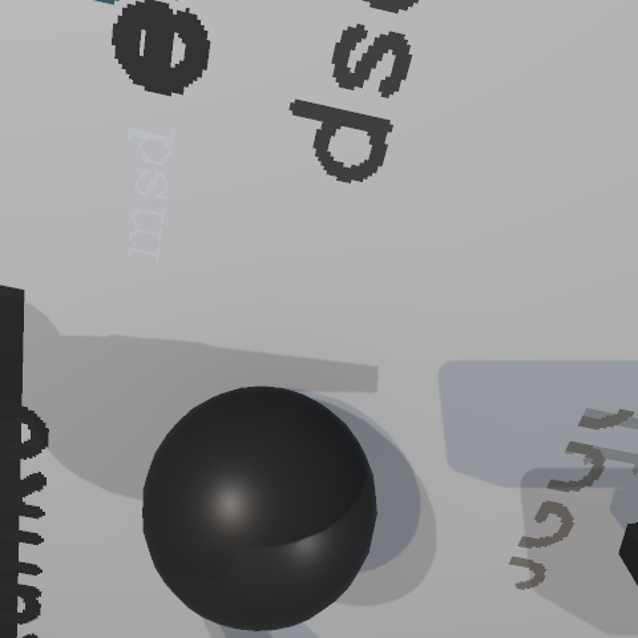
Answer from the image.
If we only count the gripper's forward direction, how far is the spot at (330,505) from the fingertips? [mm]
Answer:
About 8 mm, forward only.
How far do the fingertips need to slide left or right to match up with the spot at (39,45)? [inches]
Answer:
Close to 1.8 in to the left.
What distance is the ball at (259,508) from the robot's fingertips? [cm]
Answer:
Around 0.8 cm to the ball at (259,508).
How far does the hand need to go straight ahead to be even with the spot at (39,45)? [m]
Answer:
0.049 m from the fingertips.
